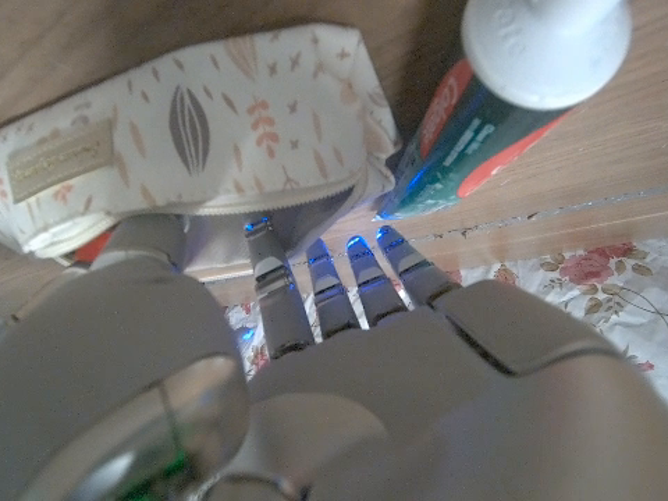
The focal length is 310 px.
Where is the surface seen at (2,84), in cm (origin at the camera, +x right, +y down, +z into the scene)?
(-10.7, -4.9, 10.1)

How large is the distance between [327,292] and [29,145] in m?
0.117

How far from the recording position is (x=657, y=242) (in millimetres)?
439

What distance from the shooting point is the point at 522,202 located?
0.250 m

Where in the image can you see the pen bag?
(173, 132)

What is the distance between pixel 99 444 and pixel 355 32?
0.315 ft

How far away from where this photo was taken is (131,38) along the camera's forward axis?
9.0 centimetres

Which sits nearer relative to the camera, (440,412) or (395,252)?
(440,412)

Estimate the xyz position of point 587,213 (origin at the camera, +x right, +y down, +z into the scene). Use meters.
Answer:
(0.238, -0.031, 0.294)

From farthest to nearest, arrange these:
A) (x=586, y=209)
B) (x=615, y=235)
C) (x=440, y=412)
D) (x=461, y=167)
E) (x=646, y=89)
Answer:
(x=615, y=235) → (x=586, y=209) → (x=646, y=89) → (x=461, y=167) → (x=440, y=412)

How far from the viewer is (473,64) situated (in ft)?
0.257

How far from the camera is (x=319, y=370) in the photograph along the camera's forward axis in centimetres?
6.9

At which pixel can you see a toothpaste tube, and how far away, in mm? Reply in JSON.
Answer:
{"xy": [505, 96], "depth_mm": 78}

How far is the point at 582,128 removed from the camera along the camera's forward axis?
0.157m

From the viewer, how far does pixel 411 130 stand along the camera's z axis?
0.142m

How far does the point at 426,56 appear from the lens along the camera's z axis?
0.344 ft

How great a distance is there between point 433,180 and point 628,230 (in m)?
0.391

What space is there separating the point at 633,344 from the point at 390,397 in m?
0.532

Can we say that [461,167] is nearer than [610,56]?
No
